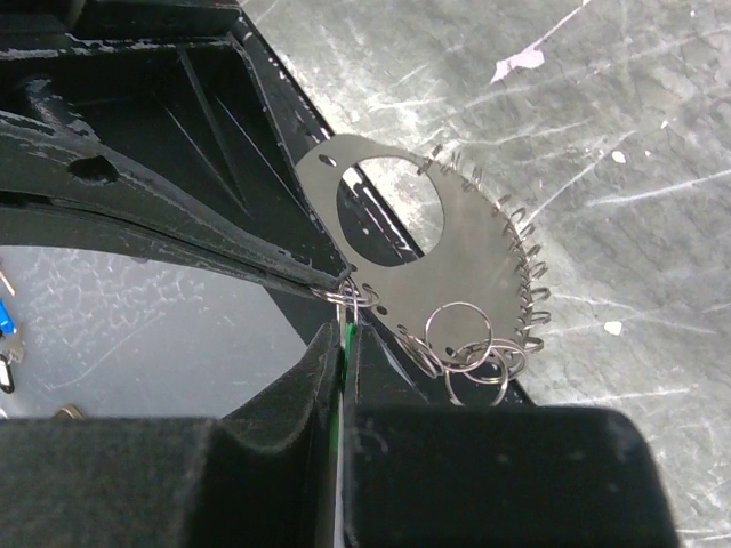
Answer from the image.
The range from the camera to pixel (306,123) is 36 centimetres.
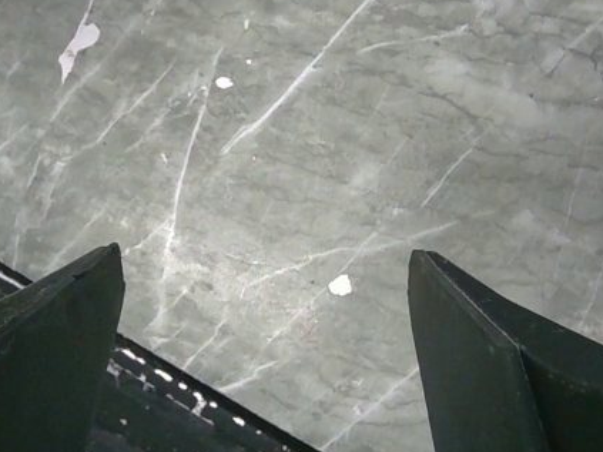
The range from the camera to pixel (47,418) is 10 centimetres.
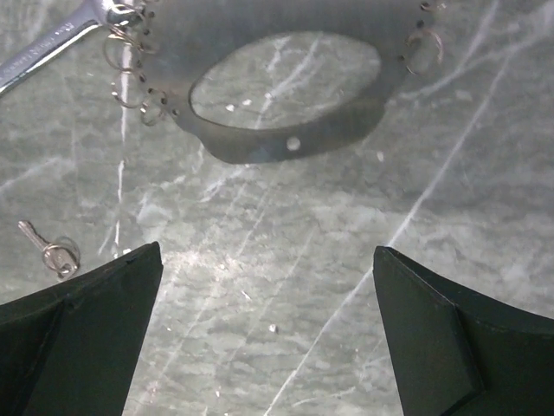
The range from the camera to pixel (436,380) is 9 centimetres.
